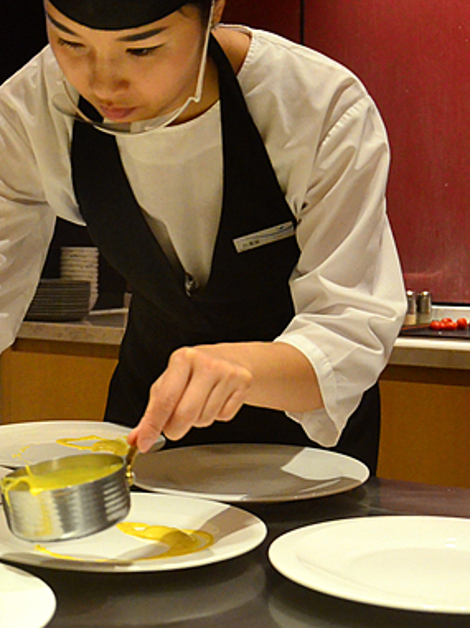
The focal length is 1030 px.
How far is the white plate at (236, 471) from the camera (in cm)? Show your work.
Opposite edges: (133, 474), (368, 474)
True size ≈ 27.6 cm
Apparent size = 368 - 133 = 235 px
Distance from the camera = focal length * true size / apparent size = 1030 * 27.6 / 235 = 121.0 cm
